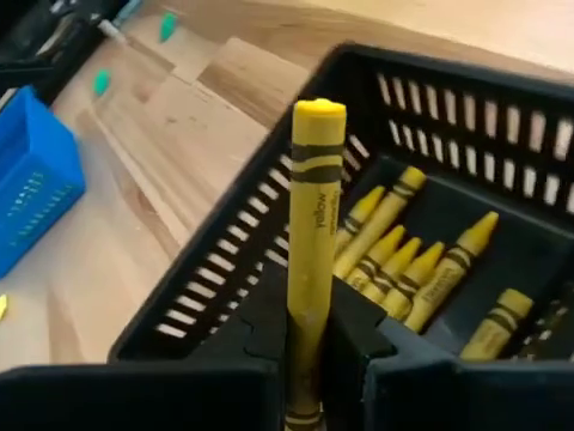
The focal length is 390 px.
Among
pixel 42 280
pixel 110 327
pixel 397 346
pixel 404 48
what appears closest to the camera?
pixel 397 346

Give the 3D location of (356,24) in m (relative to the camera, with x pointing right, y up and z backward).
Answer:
(0.042, 0.114, -0.233)

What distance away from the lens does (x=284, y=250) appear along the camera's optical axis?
16.9 centimetres

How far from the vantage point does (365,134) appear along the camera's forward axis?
17.0 cm

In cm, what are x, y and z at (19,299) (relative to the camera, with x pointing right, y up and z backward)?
(-21.4, -6.7, -29.8)

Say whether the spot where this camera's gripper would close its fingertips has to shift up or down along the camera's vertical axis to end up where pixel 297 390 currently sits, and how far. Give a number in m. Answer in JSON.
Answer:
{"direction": "down", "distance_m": 0.018}

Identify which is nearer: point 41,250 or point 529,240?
point 529,240

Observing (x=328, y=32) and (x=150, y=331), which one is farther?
(x=328, y=32)

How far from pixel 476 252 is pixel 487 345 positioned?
3.3 cm

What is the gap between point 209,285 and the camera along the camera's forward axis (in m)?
0.155

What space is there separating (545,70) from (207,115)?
19.6cm

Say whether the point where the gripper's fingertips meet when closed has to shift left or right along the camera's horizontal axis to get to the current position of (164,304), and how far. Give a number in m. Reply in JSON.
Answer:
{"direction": "left", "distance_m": 0.052}

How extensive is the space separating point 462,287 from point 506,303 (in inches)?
0.67

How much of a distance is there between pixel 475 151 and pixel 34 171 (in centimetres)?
28.9

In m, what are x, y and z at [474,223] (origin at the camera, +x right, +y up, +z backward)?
(0.071, -0.003, -0.150)

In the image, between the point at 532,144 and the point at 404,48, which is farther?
the point at 404,48

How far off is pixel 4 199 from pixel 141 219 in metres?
0.114

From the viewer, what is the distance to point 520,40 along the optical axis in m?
0.176

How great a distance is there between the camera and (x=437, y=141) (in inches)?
5.93

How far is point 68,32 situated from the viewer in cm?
45.6

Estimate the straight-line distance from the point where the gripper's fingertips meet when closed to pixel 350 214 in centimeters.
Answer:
6.8

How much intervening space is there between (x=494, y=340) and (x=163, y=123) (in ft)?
0.855

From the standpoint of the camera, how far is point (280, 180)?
0.513ft

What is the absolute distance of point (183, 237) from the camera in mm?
232

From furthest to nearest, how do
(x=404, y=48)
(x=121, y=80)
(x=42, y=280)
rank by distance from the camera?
(x=121, y=80) > (x=42, y=280) > (x=404, y=48)

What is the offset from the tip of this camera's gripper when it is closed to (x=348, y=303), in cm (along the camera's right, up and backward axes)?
(0.8, 0.0, 2.9)

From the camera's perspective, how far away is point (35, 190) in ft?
0.942
